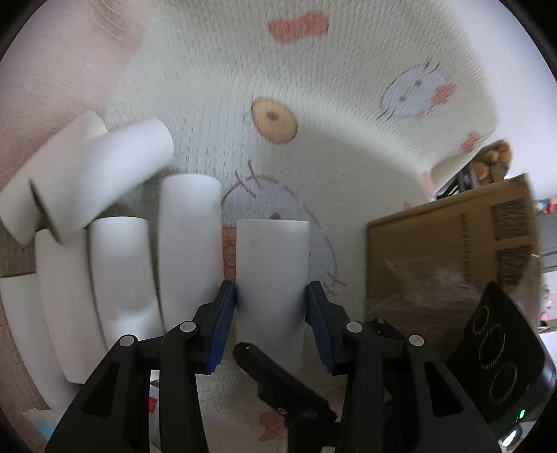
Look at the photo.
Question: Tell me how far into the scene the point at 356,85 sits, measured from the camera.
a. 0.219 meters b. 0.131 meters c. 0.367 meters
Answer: a

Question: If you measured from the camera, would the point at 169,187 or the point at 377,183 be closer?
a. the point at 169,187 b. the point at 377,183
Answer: a

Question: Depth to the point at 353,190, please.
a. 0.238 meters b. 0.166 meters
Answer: a

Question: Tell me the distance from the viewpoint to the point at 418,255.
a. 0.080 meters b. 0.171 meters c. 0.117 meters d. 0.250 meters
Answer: b

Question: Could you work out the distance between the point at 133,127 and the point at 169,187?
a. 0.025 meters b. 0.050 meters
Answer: b

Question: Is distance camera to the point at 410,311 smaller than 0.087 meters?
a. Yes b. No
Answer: b

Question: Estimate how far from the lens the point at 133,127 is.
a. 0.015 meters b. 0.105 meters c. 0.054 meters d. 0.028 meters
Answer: b

